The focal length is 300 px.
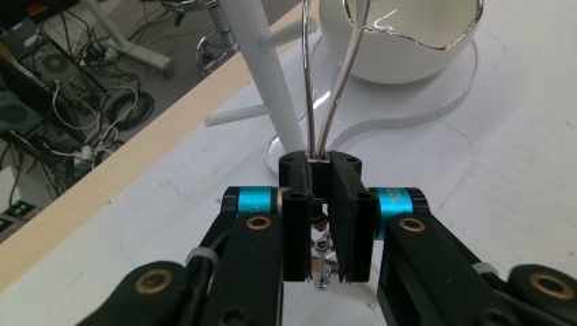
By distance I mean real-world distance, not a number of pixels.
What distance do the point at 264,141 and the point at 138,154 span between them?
0.530ft

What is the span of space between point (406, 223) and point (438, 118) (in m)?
0.24

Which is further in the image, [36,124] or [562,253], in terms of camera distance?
[36,124]

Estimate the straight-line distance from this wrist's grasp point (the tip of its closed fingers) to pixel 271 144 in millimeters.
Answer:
172

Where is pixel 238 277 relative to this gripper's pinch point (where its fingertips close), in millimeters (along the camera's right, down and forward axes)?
(-19, 14, -59)

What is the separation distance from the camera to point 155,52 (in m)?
1.47

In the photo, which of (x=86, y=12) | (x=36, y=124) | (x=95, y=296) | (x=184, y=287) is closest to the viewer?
(x=184, y=287)

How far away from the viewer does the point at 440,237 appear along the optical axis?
0.07 m

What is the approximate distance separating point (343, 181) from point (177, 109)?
33.7 centimetres

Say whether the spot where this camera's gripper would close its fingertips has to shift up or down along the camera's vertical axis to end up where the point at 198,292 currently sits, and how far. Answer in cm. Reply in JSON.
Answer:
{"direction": "down", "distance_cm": 1.8}

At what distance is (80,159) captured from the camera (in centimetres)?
125.8

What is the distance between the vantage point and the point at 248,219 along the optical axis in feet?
0.24

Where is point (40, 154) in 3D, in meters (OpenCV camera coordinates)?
(-1.037, -0.038, 1.222)

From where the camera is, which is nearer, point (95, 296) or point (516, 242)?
point (516, 242)

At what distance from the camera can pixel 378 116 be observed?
0.27 m

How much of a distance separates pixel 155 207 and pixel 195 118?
0.396 ft

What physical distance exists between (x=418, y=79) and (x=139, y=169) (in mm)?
306

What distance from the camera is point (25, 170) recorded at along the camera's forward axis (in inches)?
47.25

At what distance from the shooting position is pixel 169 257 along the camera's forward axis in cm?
25.9

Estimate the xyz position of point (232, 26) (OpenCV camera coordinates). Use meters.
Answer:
(-0.030, -0.073, 0.157)

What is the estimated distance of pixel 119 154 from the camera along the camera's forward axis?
358 mm

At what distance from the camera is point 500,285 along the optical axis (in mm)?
59

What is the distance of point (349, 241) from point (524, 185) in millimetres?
222

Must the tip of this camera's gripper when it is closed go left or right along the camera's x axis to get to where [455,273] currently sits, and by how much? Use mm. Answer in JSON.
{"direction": "right", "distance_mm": 22}

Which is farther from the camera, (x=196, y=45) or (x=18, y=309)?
(x=196, y=45)

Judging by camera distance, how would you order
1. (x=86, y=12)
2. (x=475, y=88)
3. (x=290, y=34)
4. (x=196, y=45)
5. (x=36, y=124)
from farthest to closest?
(x=86, y=12)
(x=196, y=45)
(x=36, y=124)
(x=475, y=88)
(x=290, y=34)

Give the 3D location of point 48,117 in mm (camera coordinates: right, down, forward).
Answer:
(-1010, -192, 1230)
